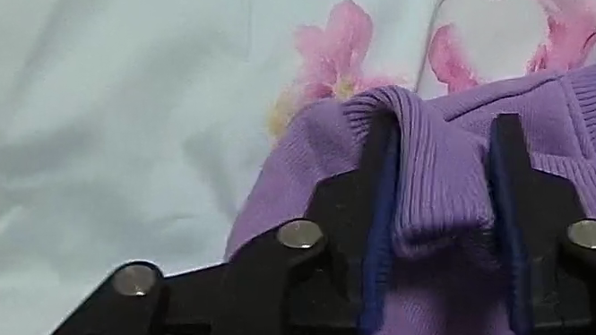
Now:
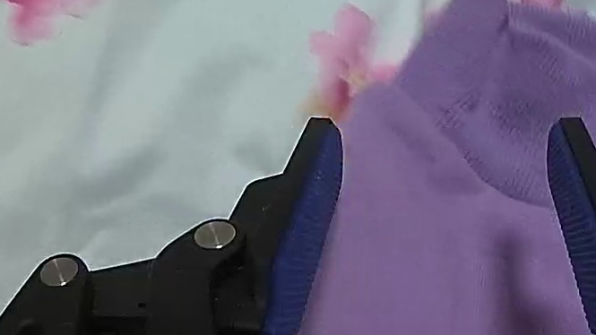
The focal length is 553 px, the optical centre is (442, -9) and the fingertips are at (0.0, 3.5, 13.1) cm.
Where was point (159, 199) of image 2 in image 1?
[86, 184]
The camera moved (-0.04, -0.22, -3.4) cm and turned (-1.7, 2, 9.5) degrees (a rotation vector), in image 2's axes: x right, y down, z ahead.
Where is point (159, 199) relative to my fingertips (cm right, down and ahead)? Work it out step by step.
In image 1: (86, 184)
Lens distortion: too large to triangulate
Estimated depth ≈ 15.6 cm
Right of the camera ≈ -9.4 cm
Down from the camera ≈ 6.9 cm
From the fingertips = (right, down, depth) - fingertips = (-9.4, 6.9, 15.6) - (0.0, 3.5, 13.1) = (-9.4, 3.4, 2.5) cm
Between the fingers? no
